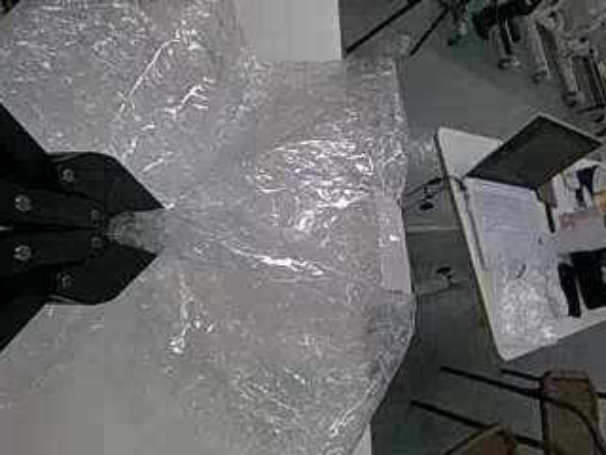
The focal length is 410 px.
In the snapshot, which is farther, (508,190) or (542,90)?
(542,90)

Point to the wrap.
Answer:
(302, 218)

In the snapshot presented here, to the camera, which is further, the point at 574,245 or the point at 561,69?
the point at 561,69

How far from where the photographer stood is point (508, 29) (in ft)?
10.028

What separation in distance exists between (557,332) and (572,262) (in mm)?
252

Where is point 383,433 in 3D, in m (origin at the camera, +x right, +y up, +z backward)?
(0.324, -0.823, -1.623)

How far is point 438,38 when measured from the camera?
2.648 m

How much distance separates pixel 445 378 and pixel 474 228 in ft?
3.823

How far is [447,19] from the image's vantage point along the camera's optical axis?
9.065 ft

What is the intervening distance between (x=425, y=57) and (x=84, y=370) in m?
2.601

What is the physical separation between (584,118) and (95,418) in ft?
15.298

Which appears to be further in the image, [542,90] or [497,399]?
[542,90]

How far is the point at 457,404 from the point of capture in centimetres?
186.8

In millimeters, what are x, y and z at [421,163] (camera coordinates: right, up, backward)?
(642, 343, -2183)

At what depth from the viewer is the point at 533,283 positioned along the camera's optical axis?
1.039 metres

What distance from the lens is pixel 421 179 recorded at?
7.037 feet

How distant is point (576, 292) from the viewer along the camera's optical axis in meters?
1.176

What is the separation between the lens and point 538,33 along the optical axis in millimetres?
3469
